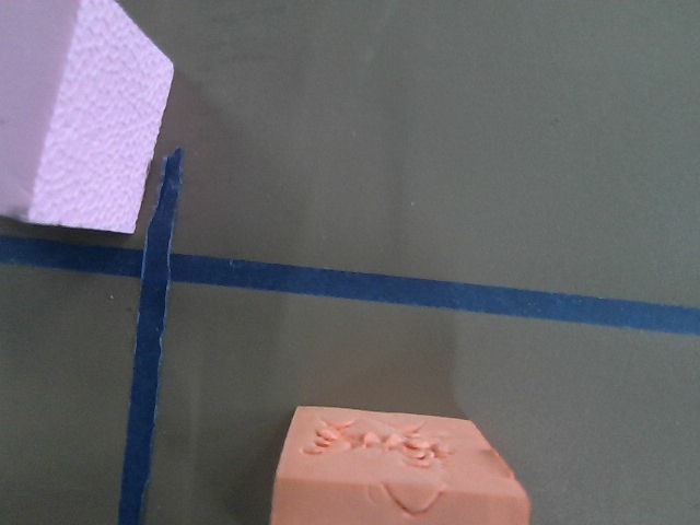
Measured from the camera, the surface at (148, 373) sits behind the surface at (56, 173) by 2.1 inches.
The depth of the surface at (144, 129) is 6.5 inches.
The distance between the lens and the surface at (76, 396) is 7.0 inches.
